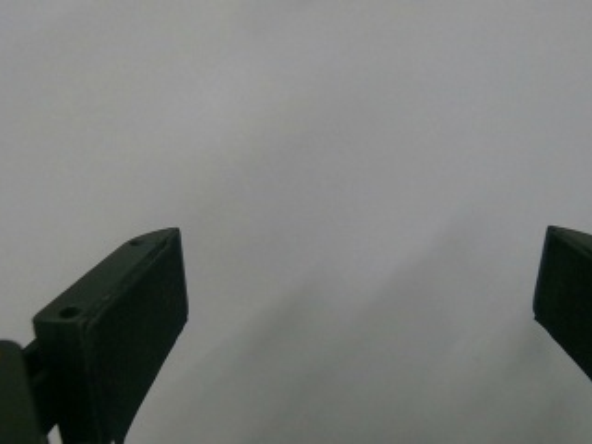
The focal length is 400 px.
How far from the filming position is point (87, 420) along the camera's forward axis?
0.06m

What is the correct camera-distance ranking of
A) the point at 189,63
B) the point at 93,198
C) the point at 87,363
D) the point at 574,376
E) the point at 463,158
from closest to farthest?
1. the point at 87,363
2. the point at 574,376
3. the point at 463,158
4. the point at 93,198
5. the point at 189,63

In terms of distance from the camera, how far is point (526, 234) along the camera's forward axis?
13.0 cm

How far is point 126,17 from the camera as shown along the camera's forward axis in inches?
8.82

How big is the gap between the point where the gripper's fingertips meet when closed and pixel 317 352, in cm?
3.7

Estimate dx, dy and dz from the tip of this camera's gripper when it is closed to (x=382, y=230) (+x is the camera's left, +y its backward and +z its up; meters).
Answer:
(-0.015, -0.027, 0.005)

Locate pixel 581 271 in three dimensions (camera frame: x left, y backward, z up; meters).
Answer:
(-0.059, -0.079, -0.010)

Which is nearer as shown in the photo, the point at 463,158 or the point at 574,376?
the point at 574,376

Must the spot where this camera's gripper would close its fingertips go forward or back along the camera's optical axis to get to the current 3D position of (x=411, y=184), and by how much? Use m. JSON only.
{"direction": "forward", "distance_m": 0.033}

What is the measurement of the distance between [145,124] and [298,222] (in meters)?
0.09

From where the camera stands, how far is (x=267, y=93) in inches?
7.07

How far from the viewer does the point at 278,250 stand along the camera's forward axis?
14.4 centimetres

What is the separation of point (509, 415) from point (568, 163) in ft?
0.29

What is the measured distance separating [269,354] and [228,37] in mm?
154

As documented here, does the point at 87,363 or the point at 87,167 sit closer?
the point at 87,363

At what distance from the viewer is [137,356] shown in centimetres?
7.4

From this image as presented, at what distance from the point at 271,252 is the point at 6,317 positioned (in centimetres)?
10.1

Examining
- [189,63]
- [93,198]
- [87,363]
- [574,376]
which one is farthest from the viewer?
[189,63]

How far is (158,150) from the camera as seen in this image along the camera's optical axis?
0.18 m

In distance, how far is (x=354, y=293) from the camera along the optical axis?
0.13m

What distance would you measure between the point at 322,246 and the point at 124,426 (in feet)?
0.28

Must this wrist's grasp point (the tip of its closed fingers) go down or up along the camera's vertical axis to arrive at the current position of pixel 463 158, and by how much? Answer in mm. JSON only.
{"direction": "up", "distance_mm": 31}

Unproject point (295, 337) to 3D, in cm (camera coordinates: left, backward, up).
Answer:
(0.0, -12.9, -3.7)

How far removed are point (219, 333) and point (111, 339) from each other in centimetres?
7.1

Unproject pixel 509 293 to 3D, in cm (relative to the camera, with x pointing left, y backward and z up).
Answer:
(-6.7, -12.2, -2.2)

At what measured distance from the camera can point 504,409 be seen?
109 millimetres
